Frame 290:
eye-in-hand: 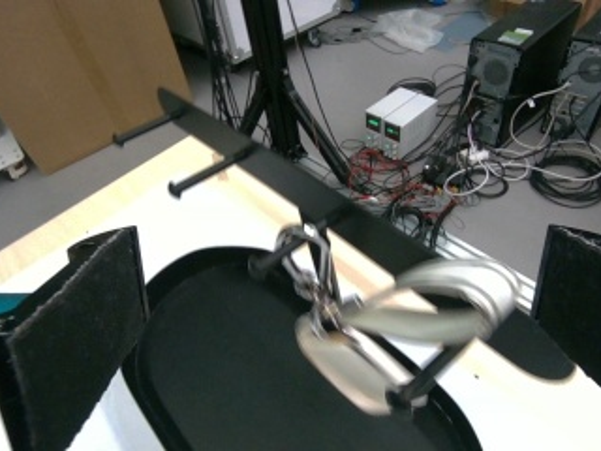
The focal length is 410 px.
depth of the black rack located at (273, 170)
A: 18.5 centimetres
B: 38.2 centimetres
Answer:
A
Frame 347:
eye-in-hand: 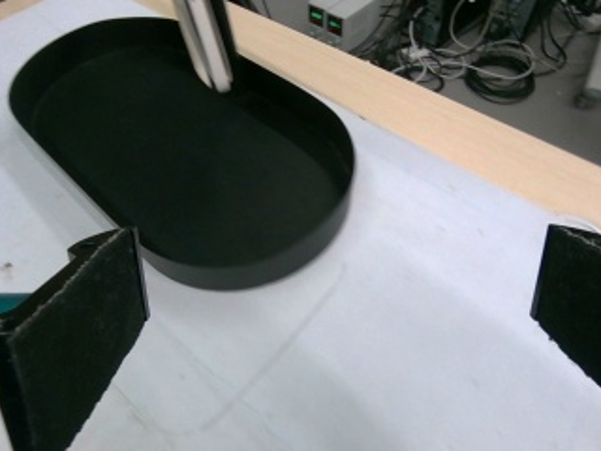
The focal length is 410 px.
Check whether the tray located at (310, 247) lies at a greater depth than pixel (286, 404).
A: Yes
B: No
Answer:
A
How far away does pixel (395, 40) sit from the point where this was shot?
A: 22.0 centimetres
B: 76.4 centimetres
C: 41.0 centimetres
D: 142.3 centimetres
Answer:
D
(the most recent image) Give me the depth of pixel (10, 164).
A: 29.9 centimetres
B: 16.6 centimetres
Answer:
A
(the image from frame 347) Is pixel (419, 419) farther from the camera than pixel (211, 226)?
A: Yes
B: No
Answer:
B
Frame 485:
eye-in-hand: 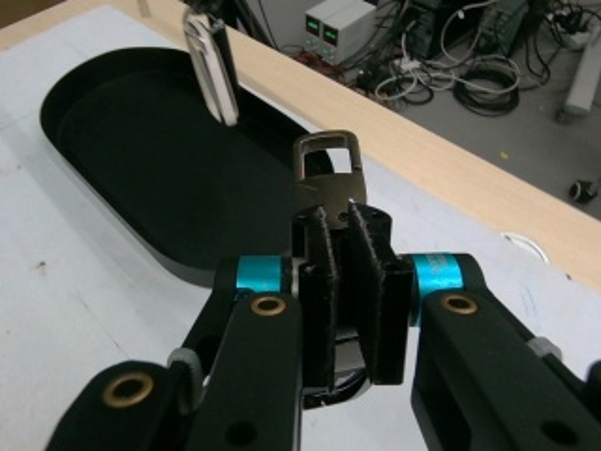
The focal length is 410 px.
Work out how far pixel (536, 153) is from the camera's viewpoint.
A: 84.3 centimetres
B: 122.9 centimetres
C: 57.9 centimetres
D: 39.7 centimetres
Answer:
B
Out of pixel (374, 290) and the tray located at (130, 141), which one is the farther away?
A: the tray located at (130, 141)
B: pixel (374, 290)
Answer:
A
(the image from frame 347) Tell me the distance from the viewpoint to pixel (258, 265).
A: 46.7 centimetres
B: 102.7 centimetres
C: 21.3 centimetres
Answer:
C
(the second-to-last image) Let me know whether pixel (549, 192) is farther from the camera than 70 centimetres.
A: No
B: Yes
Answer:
A
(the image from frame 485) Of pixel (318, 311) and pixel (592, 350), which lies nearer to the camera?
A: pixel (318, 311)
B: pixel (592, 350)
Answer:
A
